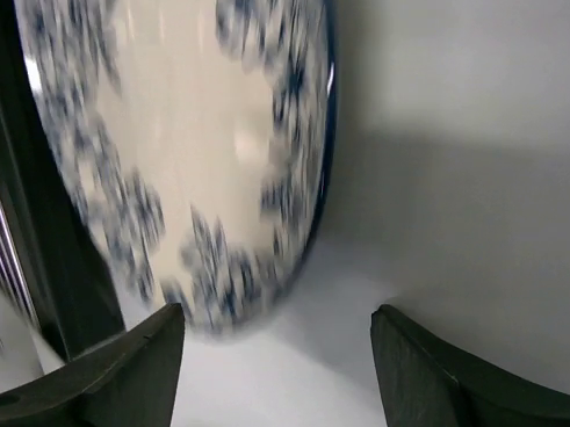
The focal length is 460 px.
[request] Is the blue-and-cream plate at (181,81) left or right of the gripper, and by how much, in millimeters? No need to be exact. Tell me briefly.
[reply] 38 mm left to line up with the blue-and-cream plate.
[request] The blue-and-cream plate — how far ahead of the fingertips along the approach axis, in millimeters? No need to be exact. Tell me briefly.
[reply] Roughly 84 mm.
